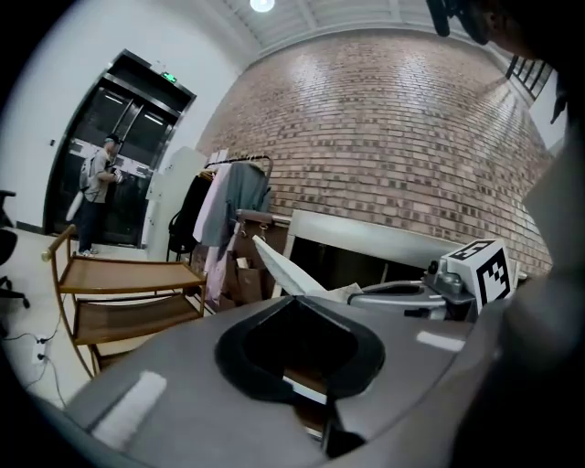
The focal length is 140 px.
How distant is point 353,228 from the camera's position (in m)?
0.334

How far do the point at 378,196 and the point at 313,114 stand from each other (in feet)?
3.226

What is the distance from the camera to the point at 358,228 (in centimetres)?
32.8

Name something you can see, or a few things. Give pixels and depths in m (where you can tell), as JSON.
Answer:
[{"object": "rack", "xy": [228, 201], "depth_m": 0.736}, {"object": "slipper", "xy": [280, 268]}]

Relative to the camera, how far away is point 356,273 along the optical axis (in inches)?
27.23

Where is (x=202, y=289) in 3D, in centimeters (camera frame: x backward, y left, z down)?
(-64.1, 48.7, 30.9)

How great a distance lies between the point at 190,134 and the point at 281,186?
273.2 cm

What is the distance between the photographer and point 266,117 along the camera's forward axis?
133.8 cm

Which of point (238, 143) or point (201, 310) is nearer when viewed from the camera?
point (201, 310)

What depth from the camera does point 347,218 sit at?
0.829m

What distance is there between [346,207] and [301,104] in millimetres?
1245

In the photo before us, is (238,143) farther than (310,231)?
Yes

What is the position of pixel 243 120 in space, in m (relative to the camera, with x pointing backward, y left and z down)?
(-1.554, 0.680, -1.580)

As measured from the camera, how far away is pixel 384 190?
74.1 cm

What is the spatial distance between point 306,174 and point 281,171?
23.9cm

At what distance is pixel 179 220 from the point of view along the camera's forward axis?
3.735 ft

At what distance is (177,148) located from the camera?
1.960 m
